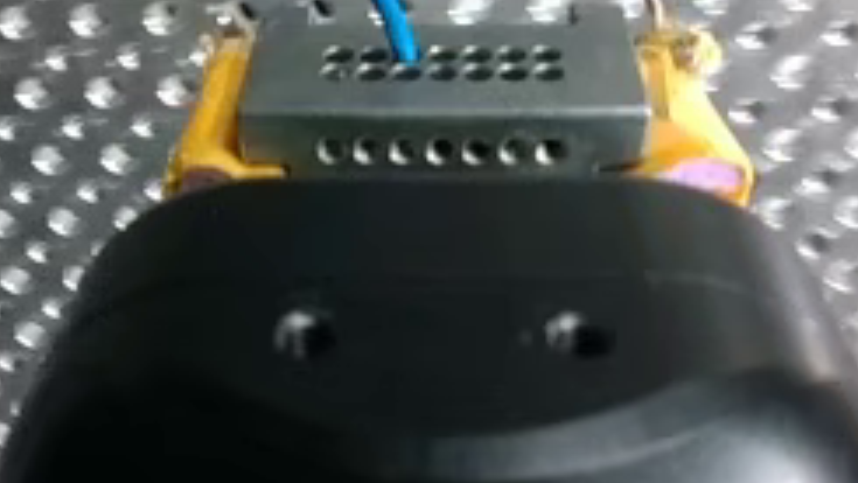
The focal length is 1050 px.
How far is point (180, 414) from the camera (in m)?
0.073
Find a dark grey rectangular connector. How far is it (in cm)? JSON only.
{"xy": [523, 96], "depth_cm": 12.3}
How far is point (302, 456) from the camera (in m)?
0.070
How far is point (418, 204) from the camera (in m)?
0.090
